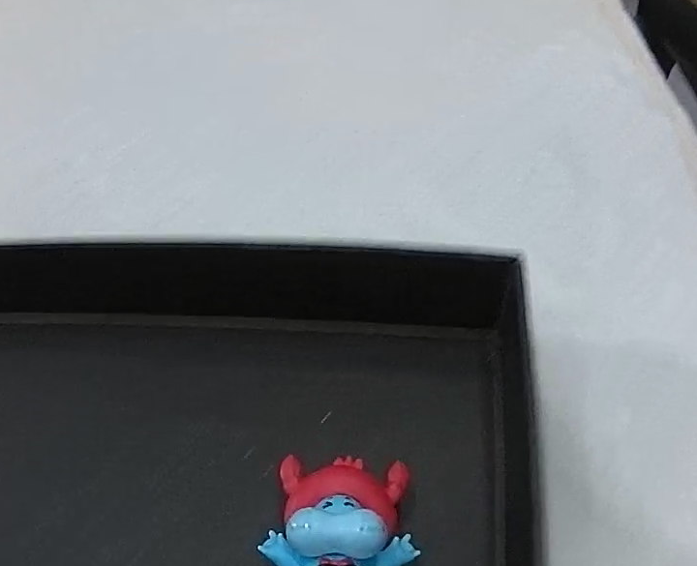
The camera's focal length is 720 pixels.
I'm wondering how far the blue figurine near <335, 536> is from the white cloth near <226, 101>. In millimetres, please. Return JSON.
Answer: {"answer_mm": 225}
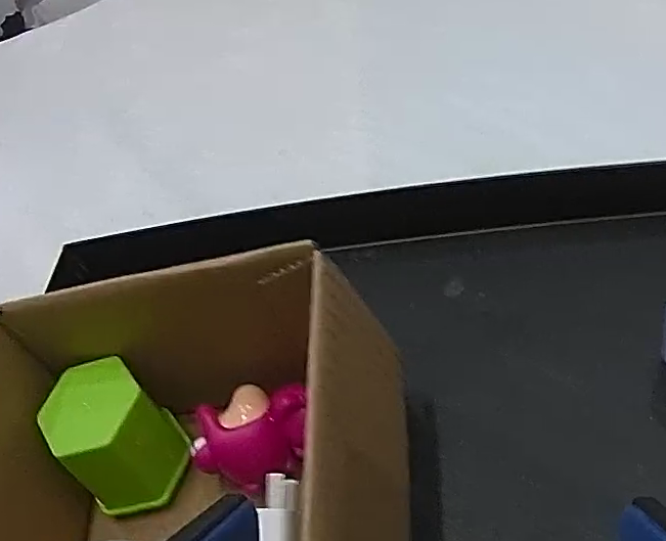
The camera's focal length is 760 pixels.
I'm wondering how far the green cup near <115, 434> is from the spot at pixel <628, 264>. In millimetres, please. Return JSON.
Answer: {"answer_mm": 229}
